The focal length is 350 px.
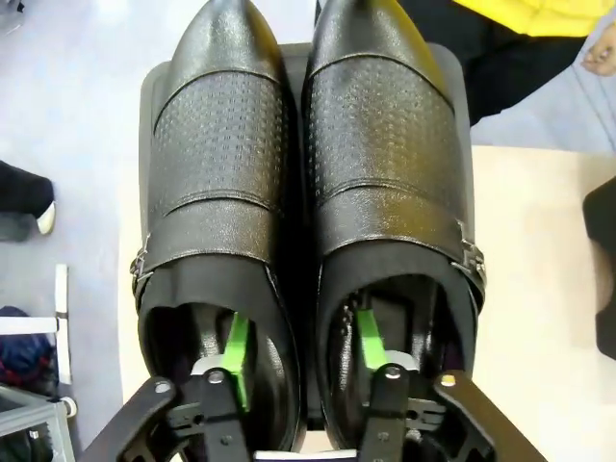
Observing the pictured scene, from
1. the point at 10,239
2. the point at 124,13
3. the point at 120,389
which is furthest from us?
the point at 124,13

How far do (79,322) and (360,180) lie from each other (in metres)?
1.483

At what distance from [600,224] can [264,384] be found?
1.154 ft

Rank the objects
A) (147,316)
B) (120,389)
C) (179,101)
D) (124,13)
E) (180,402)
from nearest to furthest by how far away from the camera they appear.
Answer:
(180,402) → (147,316) → (179,101) → (120,389) → (124,13)

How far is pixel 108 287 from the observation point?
120.9cm

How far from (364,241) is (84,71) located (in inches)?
77.78

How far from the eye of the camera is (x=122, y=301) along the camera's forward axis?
298mm

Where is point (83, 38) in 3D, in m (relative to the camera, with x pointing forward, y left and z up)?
(1.483, 1.294, 1.138)

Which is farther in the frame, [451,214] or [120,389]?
[120,389]

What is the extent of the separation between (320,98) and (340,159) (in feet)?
0.108

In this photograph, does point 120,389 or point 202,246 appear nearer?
point 202,246

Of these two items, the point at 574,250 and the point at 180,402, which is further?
the point at 574,250

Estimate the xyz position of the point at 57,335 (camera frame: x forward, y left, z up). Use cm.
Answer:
(116.9, 106.1, -42.1)

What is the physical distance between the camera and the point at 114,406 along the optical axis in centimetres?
112.9

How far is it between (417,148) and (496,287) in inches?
8.54

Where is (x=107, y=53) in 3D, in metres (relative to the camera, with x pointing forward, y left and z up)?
(1.432, 1.044, 0.953)

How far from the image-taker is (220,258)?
10.9cm

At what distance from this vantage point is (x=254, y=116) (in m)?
0.137

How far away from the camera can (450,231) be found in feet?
0.371

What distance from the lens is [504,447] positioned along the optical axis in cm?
6.5

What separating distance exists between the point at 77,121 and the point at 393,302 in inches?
70.06

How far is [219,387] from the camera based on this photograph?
3.48 inches

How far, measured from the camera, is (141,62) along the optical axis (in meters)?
1.391
